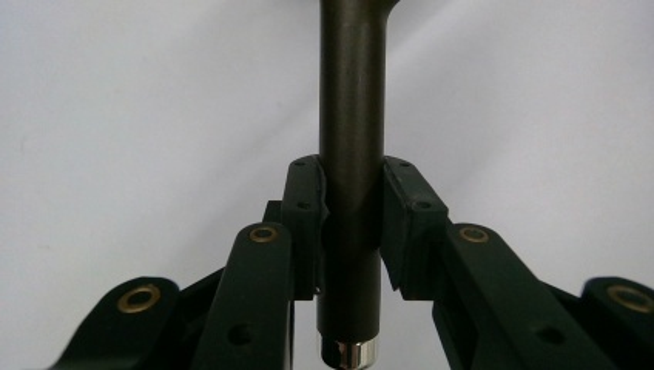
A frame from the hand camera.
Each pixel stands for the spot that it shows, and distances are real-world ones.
From pixel (492,244) to pixel (47,71) it is 29.6 cm.
The depth of pixel (492,244) is 7.0 cm.
The distance separating pixel (552,224) and pixel (261,73) is roughly 20.0 cm.
In camera coordinates, pixel (261,73) has a depth of 22.1 cm.
Seen from the camera, pixel (13,236) lies at a depth of 20.7 cm.
The depth of pixel (303,199) is 8.0 cm.
Pixel (391,253) and pixel (303,199) are 2.8 cm apart.
